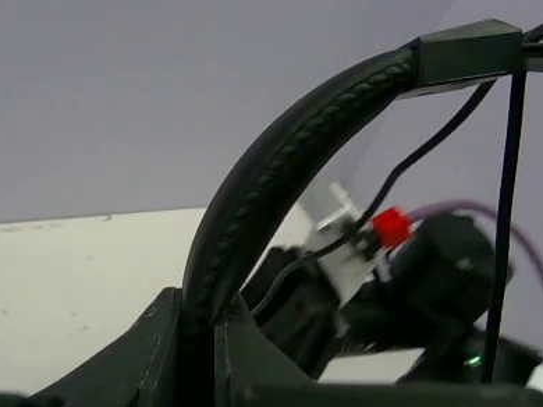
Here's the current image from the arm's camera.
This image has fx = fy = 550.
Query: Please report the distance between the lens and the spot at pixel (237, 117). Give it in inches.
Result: Roughly 34.2 in.
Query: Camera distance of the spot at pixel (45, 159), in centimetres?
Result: Looks like 74.9 cm.
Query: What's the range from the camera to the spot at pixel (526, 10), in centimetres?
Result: About 82.2 cm from the camera.
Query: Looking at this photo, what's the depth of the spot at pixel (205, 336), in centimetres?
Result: Maybe 11.5 cm.
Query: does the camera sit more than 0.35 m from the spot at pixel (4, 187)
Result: Yes.
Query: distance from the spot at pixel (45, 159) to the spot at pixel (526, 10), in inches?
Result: Just about 28.2 in.
